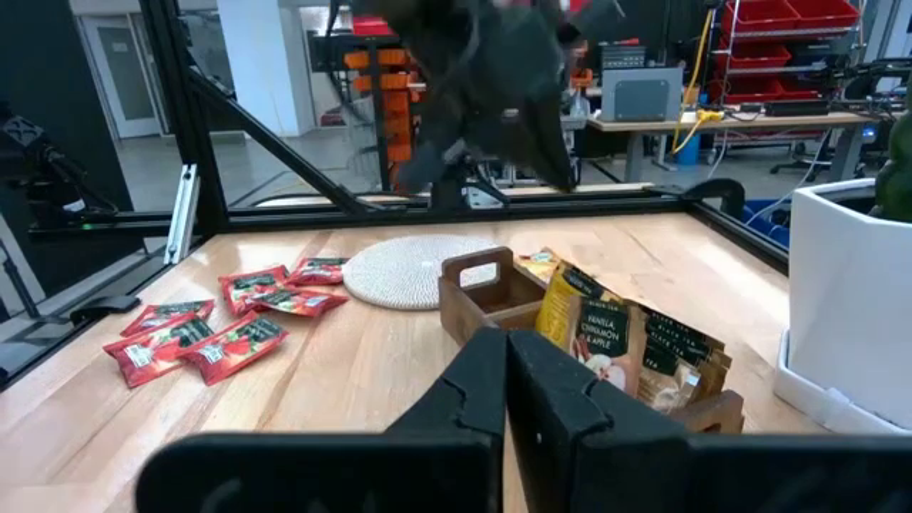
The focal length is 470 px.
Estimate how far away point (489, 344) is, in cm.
9.2
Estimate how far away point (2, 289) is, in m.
2.001
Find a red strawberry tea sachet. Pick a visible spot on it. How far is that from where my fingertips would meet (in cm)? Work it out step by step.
Where the fingertips would meet: at (504, 338), depth ≈ 10.9 cm
Red strawberry tea sachet: at (318, 271), depth ≈ 54.9 cm
Ahead = object depth - fingertip depth = 54.9 - 10.9 = 44.0 cm
Right of the fingertips ≈ -17.7 cm
Down from the fingertips ≈ -0.4 cm
Distance = sqrt(ahead^2 + right^2 + down^2) = sqrt(44.0^2 + (-17.7)^2 + (-0.4)^2) = 47.4 cm
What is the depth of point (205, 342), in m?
0.397
